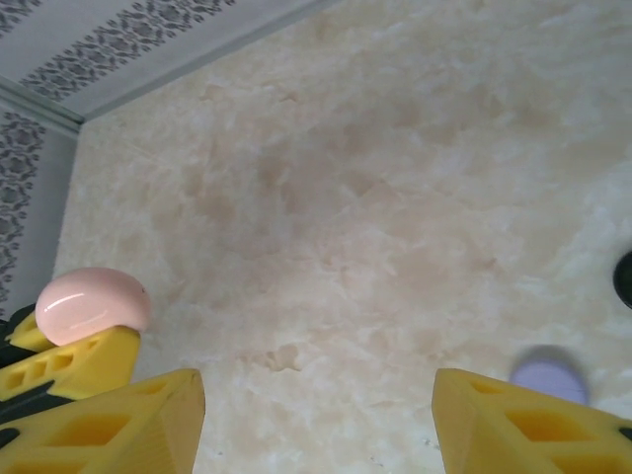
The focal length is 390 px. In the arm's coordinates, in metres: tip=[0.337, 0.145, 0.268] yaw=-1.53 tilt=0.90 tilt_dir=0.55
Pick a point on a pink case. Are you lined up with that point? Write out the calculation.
Pink case: at (92, 305)
Where the gripper would land, going straight down: (490, 369)
Offset right in the picture ~ -0.127 m
Offset up in the picture ~ 0.031 m
Picture right, in the arm's axes = (cos(yaw), sin(yaw)) = (cos(-1.53), sin(-1.53)) = (0.041, -0.999)
Picture up, in the arm's axes = (-sin(yaw), cos(yaw)) = (0.999, 0.041)
Move = offset right * picture right + offset up * picture up = -0.127 * (0.041, -0.999) + 0.031 * (0.999, 0.041) = (0.026, 0.128) m
Target = tip + move = (0.337, 0.145) + (0.026, 0.128) = (0.363, 0.273) m
Length of the move = sqrt(0.026**2 + 0.128**2) = 0.131 m
Lined up (within 0.02 m)? 0.131 >= 0.02, so no
